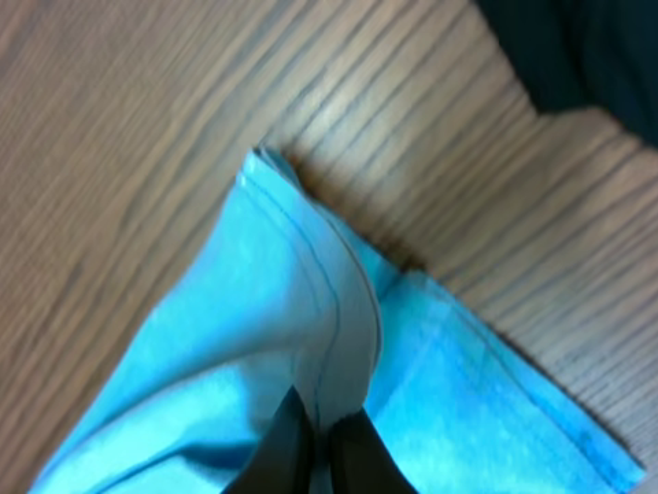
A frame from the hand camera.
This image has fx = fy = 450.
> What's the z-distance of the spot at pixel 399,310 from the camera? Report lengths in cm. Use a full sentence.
The spot at pixel 399,310 lies at roughly 19.4 centimeters from the camera.
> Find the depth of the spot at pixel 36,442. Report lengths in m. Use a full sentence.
The distance between the lens and the spot at pixel 36,442 is 0.247 meters.
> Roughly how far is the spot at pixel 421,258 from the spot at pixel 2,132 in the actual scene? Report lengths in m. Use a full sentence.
In the real scene, the spot at pixel 421,258 and the spot at pixel 2,132 are separated by 0.207 meters, point to point.
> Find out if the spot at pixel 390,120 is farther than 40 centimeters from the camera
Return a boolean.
false
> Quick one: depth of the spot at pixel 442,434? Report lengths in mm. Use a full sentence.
The z-distance from the camera to the spot at pixel 442,434 is 205 millimeters.
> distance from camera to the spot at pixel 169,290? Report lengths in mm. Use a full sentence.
In this image, the depth of the spot at pixel 169,290 is roughly 213 millimeters.
